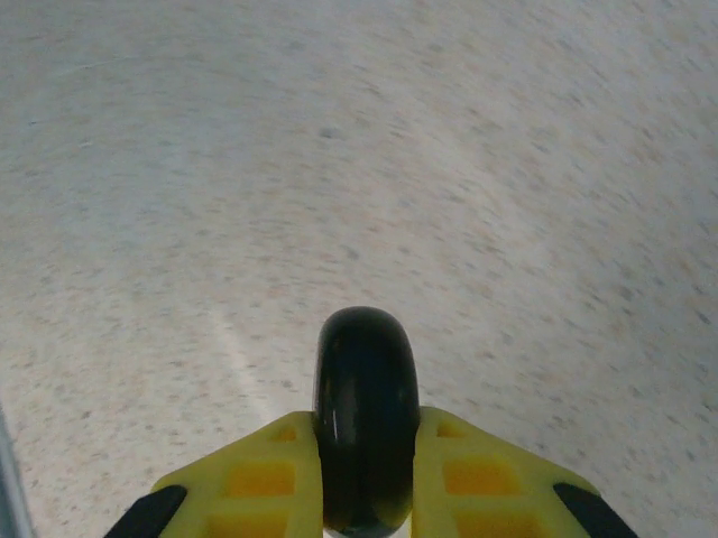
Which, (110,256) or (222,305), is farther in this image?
(110,256)

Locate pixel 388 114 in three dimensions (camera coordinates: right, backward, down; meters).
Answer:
(0.015, -0.233, -0.084)

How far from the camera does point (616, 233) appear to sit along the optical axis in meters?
0.187

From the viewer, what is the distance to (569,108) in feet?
0.666

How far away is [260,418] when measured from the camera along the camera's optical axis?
0.226 meters

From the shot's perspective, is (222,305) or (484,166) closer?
(484,166)

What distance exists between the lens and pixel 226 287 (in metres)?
0.247

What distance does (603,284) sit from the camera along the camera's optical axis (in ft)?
0.608

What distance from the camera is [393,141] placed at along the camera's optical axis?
0.752 feet

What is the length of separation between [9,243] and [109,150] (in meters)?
0.105

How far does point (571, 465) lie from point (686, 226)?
10.9cm

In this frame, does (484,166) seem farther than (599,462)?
Yes

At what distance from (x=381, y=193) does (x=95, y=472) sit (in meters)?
0.230

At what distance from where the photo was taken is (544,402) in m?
0.185

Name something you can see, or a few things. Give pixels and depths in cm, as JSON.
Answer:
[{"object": "charging case", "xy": [364, 405], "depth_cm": 7.7}]

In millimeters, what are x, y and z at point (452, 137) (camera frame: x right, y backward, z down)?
(46, -219, -68)

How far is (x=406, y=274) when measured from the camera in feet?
0.703

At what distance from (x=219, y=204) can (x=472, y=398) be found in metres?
0.177
